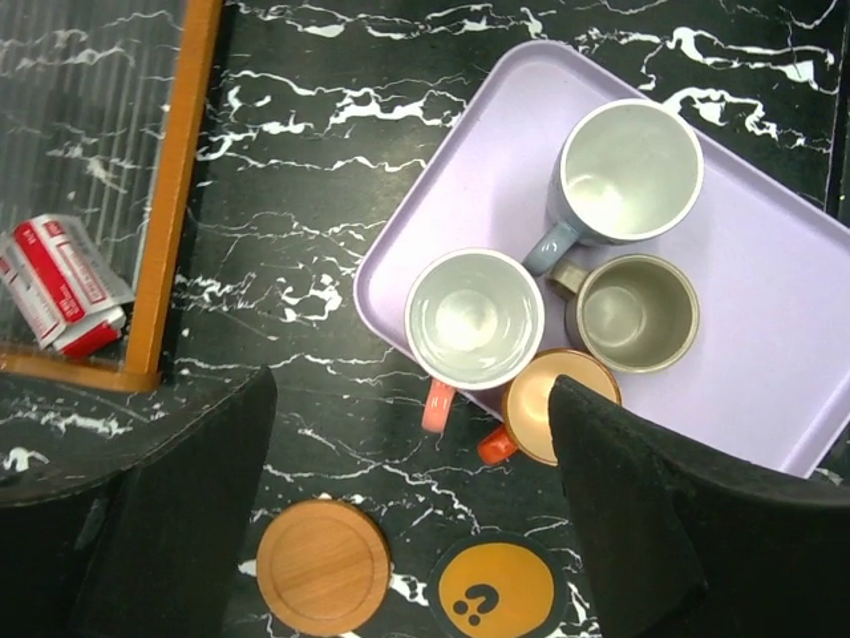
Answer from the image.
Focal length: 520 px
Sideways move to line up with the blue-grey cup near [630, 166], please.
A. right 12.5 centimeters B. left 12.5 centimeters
A.
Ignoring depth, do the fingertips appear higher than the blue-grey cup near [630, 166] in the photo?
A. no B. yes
A.
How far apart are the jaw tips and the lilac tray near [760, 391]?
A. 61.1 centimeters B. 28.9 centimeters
B.
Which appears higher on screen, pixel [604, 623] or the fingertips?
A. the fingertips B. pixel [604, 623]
A.
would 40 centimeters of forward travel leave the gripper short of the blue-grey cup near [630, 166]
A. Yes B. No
B.
